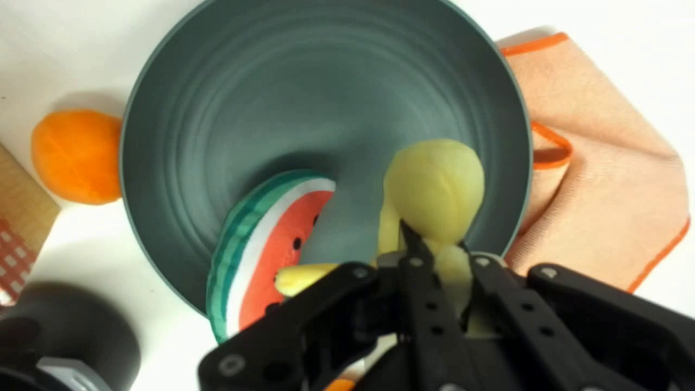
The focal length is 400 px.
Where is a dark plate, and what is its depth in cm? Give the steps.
Location: (326, 92)
Edges: (124, 171), (518, 94)
Apparent size = sqrt((518 - 124)^2 + (171 - 94)^2) = 401 px
Physical size ≈ 23.3 cm
Distance = focal length * physical size / apparent size = 400 * 23.3 / 401 = 23.2 cm
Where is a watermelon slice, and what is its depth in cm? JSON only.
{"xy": [266, 250], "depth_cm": 20.0}
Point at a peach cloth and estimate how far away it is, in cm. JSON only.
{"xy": [613, 173], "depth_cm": 25.1}
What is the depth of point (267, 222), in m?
0.20
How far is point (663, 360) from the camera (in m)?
0.09
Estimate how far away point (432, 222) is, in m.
0.15
